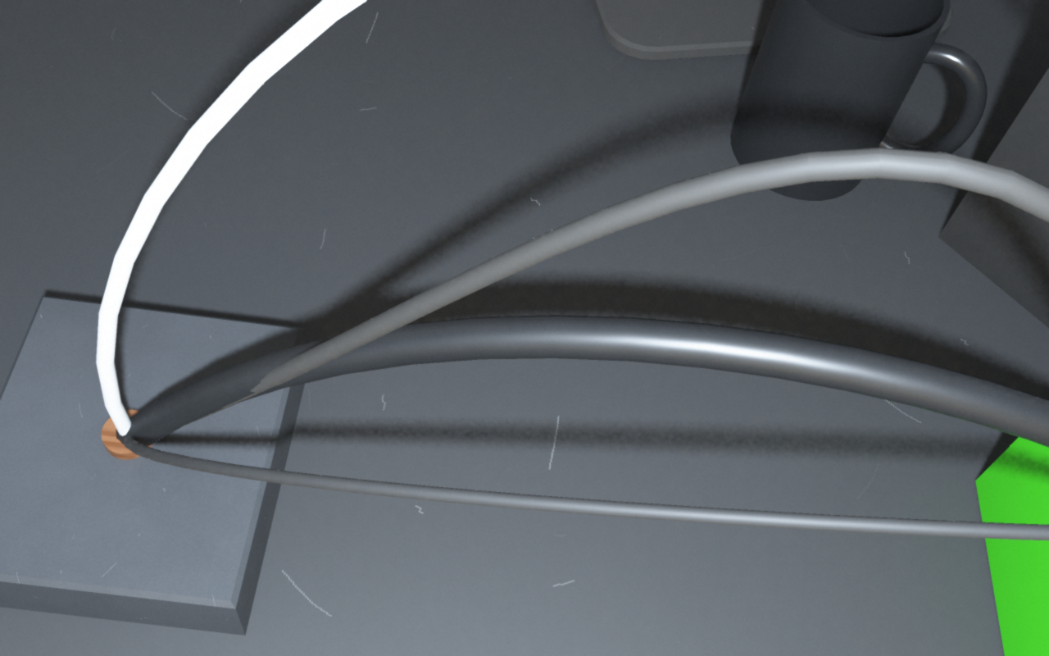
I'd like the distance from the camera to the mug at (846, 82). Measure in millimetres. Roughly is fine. About 502 millimetres
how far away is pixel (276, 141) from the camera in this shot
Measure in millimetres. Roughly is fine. About 557 millimetres
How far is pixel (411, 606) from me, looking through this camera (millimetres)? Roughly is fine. About 428 millimetres
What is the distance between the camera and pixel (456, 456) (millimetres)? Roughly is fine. About 466 millimetres
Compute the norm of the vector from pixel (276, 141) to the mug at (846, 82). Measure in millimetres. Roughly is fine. About 283 millimetres
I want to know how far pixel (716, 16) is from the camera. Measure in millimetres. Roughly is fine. About 631 millimetres
